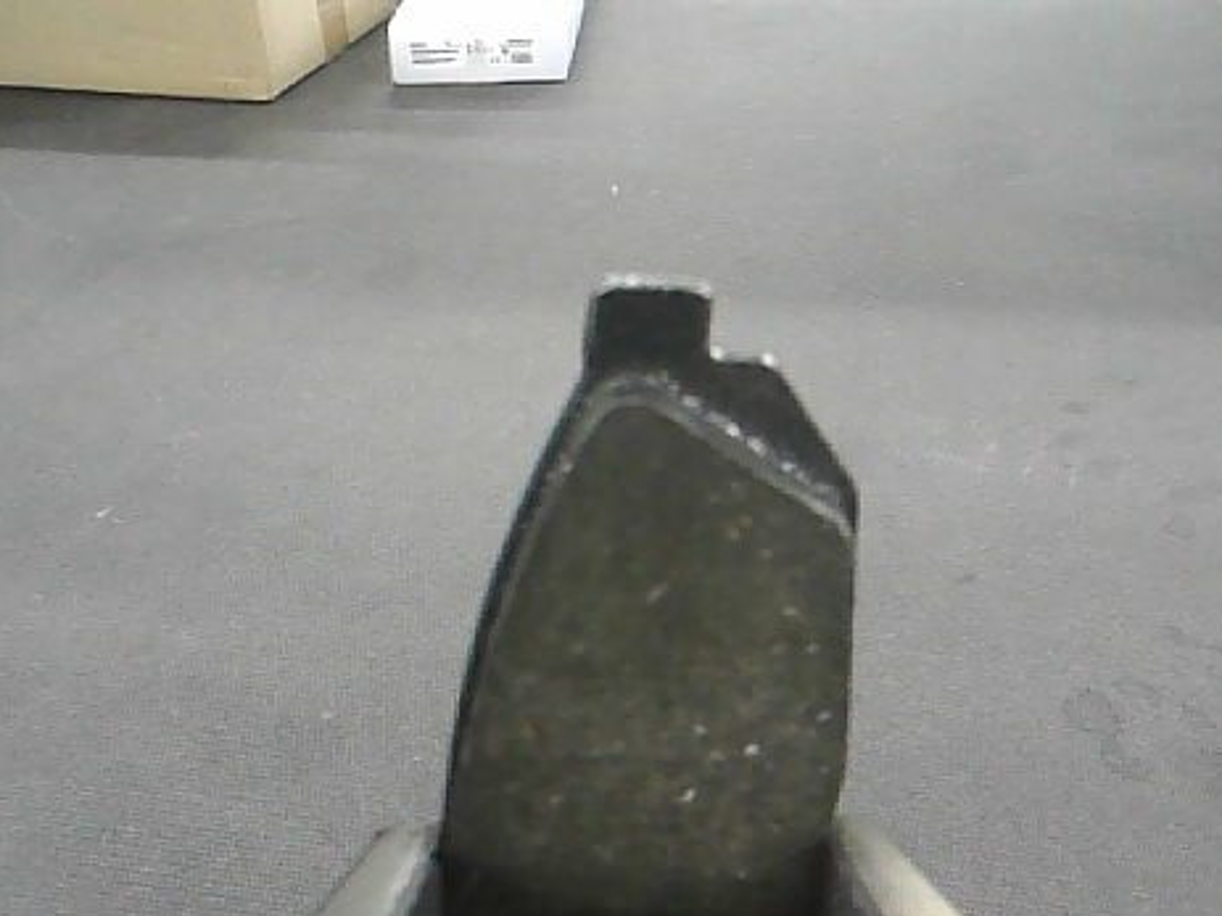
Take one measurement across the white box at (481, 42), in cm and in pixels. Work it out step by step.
True size ≈ 14.3 cm
Edge pixels: (389, 42), (574, 42)
Apparent size = 574 - 389 = 185 px
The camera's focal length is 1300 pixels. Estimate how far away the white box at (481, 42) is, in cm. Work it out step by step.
Distance from the camera = focal length · true size / apparent size = 1300 · 14.3 / 185 = 100.5 cm
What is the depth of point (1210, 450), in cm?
59.1
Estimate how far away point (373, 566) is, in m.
0.544
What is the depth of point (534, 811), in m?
0.119
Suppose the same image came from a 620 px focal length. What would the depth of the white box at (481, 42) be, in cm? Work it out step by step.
Distance from the camera = focal length · true size / apparent size = 620 · 14.3 / 185 = 47.9 cm
